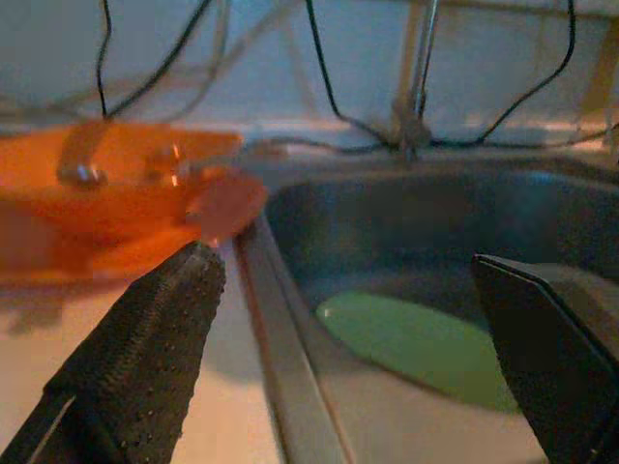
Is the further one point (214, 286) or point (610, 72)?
point (610, 72)

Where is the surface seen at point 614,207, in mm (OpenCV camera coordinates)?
(388, -32, 488)

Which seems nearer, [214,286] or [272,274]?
[214,286]

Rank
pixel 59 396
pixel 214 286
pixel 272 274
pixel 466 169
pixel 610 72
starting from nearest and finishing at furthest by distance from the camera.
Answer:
pixel 59 396 < pixel 214 286 < pixel 272 274 < pixel 466 169 < pixel 610 72

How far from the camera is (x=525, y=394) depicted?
80 mm

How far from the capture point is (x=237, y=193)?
0.358 m

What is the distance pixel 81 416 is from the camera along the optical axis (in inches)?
2.19

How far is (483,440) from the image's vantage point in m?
0.162

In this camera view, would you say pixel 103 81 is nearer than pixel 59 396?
No

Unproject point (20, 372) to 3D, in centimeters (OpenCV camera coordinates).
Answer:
(-13.3, 6.5, 18.3)

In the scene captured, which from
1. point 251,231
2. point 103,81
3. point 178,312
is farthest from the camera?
point 103,81

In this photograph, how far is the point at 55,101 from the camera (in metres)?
0.433

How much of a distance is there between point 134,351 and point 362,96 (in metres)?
0.515

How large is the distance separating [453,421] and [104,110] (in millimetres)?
456

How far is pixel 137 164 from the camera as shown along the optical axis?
361mm

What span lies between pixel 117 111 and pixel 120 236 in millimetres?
209

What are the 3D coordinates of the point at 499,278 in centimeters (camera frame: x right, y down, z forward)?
(4.4, 1.1, 8.9)

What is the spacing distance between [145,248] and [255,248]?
78 millimetres

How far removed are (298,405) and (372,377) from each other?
42 mm

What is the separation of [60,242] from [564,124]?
75.6 cm

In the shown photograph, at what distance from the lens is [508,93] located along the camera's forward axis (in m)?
0.599

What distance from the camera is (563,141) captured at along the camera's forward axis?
2.183ft

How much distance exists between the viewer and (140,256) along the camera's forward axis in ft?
0.883
